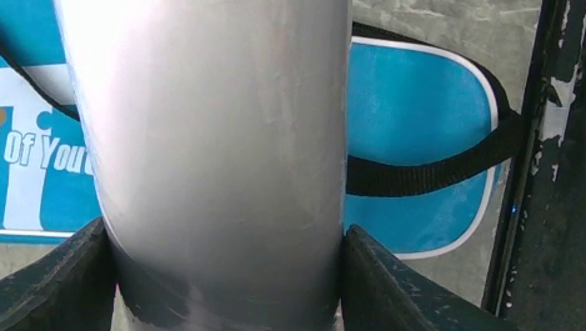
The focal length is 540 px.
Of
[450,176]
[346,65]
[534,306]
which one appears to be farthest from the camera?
[534,306]

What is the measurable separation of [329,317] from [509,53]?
7.47 inches

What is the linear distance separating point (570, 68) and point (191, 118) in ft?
0.739

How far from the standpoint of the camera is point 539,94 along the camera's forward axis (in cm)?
26.6

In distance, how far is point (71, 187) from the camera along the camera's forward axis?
11.88 inches

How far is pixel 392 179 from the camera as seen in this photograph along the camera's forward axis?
0.792 ft

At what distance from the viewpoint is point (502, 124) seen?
24.2 centimetres

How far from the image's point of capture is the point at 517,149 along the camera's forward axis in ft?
0.799

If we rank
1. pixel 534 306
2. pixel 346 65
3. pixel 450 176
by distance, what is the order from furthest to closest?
pixel 534 306 > pixel 450 176 > pixel 346 65

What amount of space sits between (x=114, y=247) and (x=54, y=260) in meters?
0.017

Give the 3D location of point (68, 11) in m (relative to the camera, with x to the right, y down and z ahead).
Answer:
(-0.042, -0.029, 0.099)

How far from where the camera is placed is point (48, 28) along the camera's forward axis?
318 mm

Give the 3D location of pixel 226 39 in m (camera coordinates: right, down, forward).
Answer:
(-0.012, -0.022, 0.093)

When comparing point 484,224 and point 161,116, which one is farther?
point 484,224

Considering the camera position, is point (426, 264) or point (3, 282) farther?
point (426, 264)

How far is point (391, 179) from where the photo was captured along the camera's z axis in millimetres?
242

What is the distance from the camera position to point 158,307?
4.73 inches

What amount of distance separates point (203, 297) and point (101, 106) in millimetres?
46

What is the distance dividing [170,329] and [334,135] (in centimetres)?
5.7

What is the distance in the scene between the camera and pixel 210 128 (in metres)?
0.099

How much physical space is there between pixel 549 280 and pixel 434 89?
10.5 cm

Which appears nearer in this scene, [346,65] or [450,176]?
[346,65]

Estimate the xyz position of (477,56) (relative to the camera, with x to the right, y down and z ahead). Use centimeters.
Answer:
(9.1, -5.4, 27.4)
